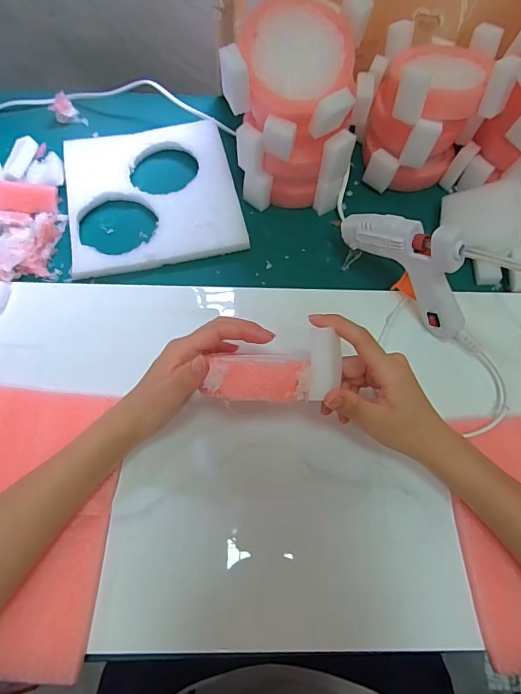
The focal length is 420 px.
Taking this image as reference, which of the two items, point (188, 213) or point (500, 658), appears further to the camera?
point (188, 213)

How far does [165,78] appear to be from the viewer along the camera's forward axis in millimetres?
643

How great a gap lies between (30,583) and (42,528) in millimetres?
48

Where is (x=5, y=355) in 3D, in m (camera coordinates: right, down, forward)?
(-0.230, 0.007, 0.382)

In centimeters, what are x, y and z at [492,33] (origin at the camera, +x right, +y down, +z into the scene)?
(22.7, -30.7, 40.3)

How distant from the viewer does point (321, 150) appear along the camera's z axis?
1.296 feet

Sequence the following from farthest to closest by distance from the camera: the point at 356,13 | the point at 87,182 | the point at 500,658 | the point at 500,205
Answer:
the point at 87,182, the point at 500,205, the point at 356,13, the point at 500,658

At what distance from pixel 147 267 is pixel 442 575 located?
375 mm

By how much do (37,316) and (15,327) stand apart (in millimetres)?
22

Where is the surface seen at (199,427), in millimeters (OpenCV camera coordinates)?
(-51, 67, 353)

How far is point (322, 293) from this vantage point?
41.5 cm

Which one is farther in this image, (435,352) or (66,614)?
(435,352)

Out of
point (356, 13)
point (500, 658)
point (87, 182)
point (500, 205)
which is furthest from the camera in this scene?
point (87, 182)

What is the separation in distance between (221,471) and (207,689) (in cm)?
24.9

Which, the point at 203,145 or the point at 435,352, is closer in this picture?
the point at 435,352

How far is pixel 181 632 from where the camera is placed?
300mm

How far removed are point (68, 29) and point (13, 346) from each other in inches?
19.44

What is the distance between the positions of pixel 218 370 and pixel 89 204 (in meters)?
0.28

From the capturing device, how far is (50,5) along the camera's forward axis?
0.56m

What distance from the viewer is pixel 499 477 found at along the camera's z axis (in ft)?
0.96

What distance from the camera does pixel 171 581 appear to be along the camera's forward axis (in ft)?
1.03

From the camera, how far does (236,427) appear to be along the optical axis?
352 millimetres

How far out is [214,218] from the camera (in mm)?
433
